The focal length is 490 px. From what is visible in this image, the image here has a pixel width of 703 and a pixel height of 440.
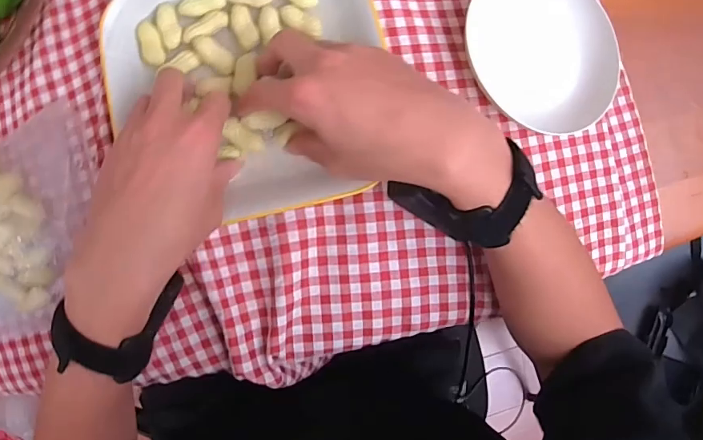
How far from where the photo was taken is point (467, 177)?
0.863ft

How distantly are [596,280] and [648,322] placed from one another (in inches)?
21.13

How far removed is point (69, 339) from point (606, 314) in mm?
364

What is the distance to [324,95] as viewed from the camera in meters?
0.257

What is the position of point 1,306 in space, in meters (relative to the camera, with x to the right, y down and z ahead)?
(-0.295, 0.081, 0.337)

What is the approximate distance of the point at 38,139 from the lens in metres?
0.330

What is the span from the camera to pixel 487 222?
27.9 cm

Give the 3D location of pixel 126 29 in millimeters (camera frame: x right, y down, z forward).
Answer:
(-166, -142, 320)

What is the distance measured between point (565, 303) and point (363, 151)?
0.598 feet

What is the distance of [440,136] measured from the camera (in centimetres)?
25.9

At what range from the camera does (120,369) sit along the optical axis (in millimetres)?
250

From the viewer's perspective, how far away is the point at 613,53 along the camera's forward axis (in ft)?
1.178

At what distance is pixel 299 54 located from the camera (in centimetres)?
28.3

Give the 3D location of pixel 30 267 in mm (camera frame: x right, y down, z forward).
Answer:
(-242, 40, 316)

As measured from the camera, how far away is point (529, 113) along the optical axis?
1.161ft
